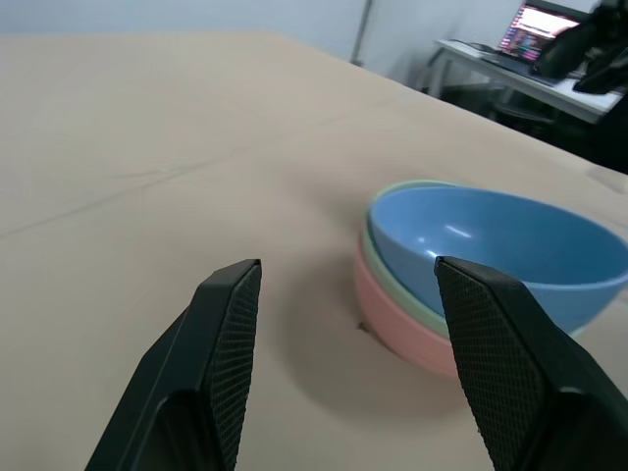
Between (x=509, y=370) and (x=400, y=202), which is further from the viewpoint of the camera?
(x=400, y=202)

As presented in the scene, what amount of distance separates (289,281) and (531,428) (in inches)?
8.72

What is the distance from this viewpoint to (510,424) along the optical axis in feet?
0.21

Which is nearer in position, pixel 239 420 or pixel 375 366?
pixel 239 420

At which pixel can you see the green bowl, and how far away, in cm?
(378, 259), 21.1 cm

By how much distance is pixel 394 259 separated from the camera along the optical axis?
20.2cm

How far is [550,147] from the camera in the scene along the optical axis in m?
0.70

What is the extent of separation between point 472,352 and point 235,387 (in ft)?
0.16

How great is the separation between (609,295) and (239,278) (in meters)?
0.19

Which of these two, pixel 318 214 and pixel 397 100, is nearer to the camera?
pixel 318 214

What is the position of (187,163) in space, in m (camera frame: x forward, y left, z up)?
(0.375, 0.123, 0.072)

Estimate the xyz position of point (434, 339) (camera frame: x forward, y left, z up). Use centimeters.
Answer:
(20.2, -6.3, -5.3)

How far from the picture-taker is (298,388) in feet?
0.70

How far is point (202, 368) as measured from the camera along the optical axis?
60 millimetres

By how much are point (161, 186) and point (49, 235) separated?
96 millimetres

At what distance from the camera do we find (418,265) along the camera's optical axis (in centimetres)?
19.1

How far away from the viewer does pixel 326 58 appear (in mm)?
839

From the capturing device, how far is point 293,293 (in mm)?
268
